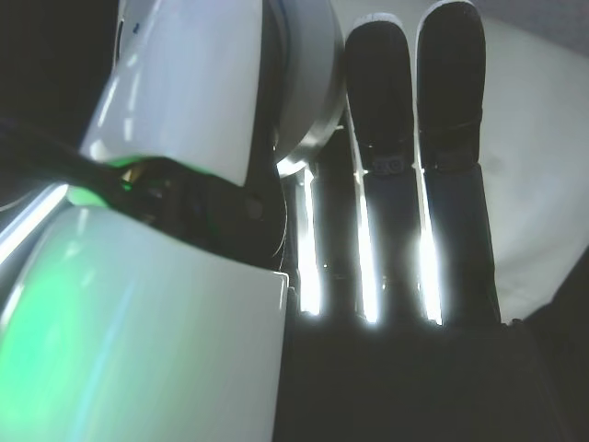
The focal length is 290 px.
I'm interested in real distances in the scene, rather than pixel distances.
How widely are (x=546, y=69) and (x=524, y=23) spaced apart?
0.05 m

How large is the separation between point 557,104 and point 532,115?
23mm

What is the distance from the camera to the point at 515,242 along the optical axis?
1.002ft

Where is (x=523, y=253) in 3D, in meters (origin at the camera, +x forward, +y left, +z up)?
(0.305, -0.227, -0.032)

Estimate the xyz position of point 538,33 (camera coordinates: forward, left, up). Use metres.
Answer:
(0.258, -0.212, 0.179)

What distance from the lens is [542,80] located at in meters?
0.27

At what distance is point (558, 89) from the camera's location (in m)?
0.26

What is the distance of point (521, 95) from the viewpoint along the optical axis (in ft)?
0.90

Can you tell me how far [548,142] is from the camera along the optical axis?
27.5 cm

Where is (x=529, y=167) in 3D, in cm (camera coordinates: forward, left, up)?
(28.4, -21.9, 5.7)

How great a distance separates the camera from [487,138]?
29.1 centimetres

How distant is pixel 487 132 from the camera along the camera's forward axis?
0.29 meters

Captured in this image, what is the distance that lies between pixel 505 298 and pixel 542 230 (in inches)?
3.45

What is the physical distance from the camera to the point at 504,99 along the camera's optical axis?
279mm

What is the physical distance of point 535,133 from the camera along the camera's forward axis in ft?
0.91
